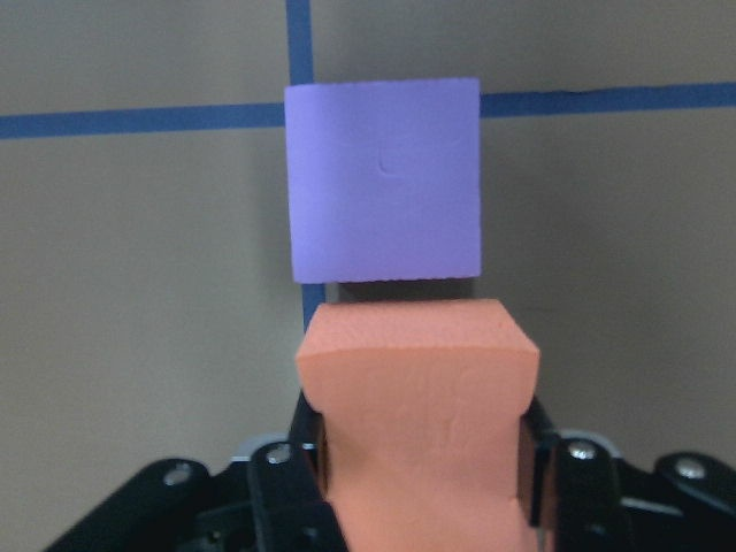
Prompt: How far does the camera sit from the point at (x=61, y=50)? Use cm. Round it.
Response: 22 cm

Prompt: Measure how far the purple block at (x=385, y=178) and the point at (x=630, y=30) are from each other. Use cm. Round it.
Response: 13 cm

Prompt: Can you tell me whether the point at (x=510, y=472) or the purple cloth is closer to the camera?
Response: No purple cloth visible

